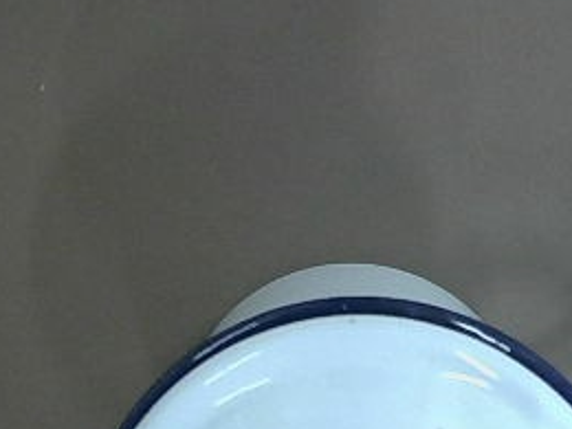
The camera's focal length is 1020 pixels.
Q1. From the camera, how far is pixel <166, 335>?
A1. 300 millimetres

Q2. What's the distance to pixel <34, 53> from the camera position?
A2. 294 millimetres

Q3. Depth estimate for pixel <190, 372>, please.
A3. 191 millimetres

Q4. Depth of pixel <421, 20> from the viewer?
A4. 288 millimetres

